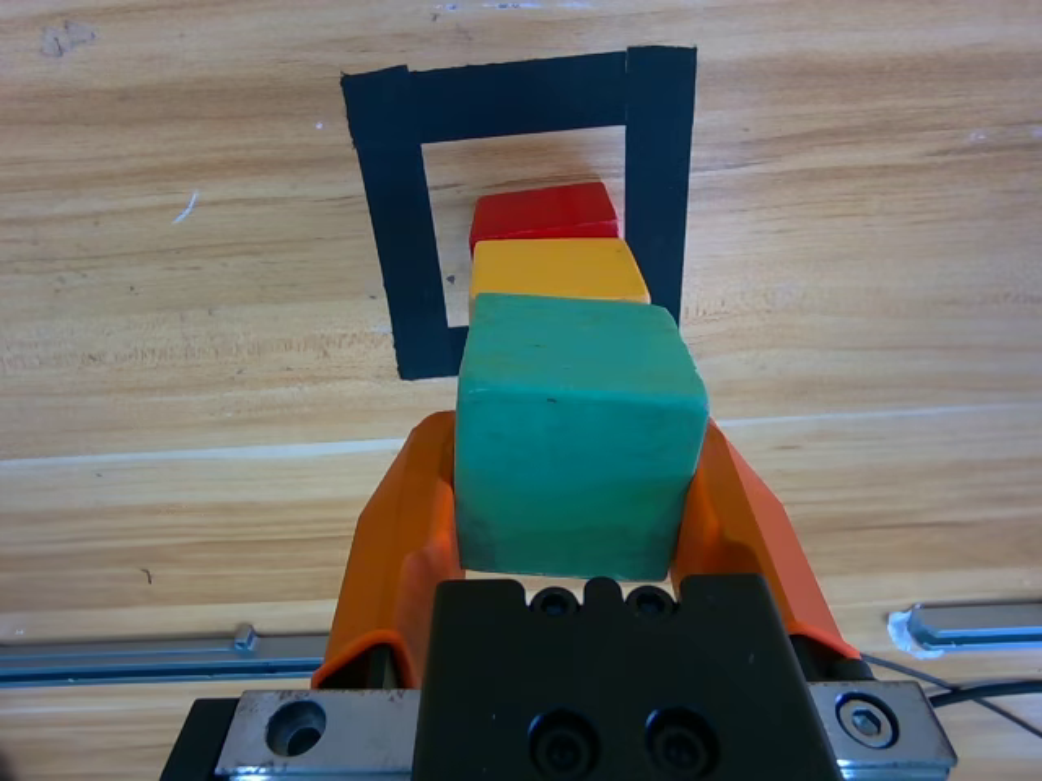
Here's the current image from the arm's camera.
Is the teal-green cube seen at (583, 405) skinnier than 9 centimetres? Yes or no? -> yes
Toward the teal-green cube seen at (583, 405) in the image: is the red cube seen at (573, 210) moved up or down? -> down
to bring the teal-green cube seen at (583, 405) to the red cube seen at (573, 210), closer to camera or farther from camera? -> farther
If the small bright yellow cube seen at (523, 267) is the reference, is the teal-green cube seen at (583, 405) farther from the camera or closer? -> closer
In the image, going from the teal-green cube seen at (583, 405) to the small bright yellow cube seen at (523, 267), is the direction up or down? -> up
